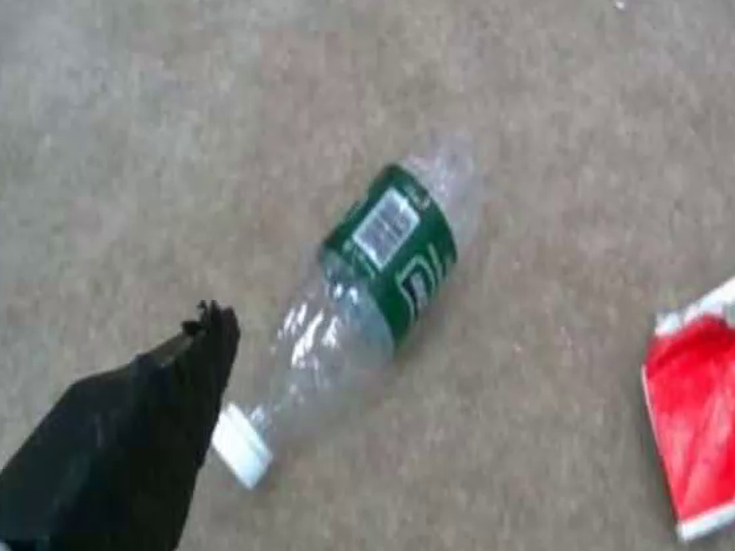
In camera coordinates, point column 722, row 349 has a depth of 307mm.
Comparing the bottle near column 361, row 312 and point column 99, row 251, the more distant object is point column 99, row 251.
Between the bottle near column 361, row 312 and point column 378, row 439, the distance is 57mm.
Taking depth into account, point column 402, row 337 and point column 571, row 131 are 184mm apart.
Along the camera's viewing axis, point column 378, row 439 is 349mm out.
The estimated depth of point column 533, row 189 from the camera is 418mm.
